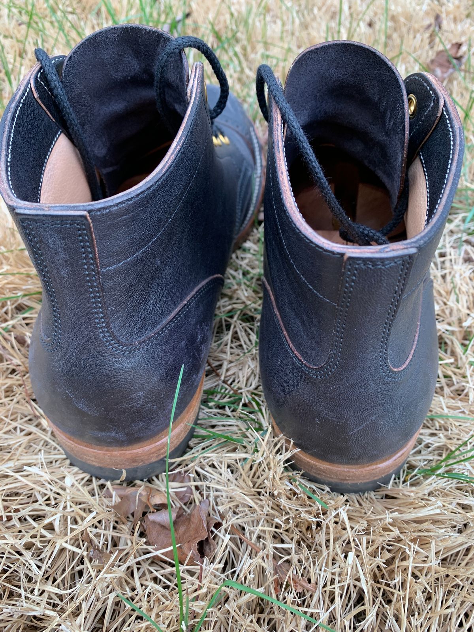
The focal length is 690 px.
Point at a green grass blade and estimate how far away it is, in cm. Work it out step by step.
Location: (169, 504)
Edge pixels: (181, 368), (181, 625)
Size in pixels = 625 − 368 = 257 px
Real size ≈ 11.4 cm
Depth = focal length × real size / size in pixels = 690 × 11.4 / 257 = 30.6 cm
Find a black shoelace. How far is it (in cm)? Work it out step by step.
Location: (160, 98)
Edge pixels: (65, 123), (221, 66)
Size in pixels = √((221 − 65)² + (123 − 66)²) = 166 px
Real size ≈ 8.6 cm
Depth = focal length × real size / size in pixels = 690 × 8.6 / 166 = 35.7 cm
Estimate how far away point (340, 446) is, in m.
0.326
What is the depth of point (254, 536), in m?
0.335
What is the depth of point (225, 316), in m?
0.427
